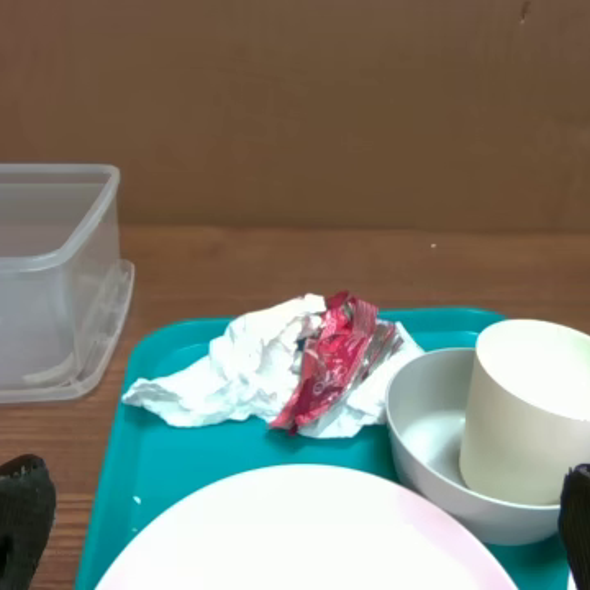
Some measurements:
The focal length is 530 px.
Q1. What vertical correction in the tool frame aligns the tool tip with the large round pale-pink plate at (295, 526)? Roughly is fine. Reply in plain English.
A1. Just 15 cm down.

Q2. Which way, and how far, should the hand shift sideways to be centered on the teal serving tray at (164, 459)? Roughly is fine. Reply in plain English.
A2. 8 cm left to line up with the teal serving tray.

Q3. how far in front of the tool tip is the large round pale-pink plate at (295, 526), along the approach
Roughly is fine. Reply in plain English.
A3. 12 cm in the pointing direction.

Q4. For this image, determine the depth of the teal serving tray. Roughly is fine. Reply in plain English.
A4. I'd estimate 31 cm.

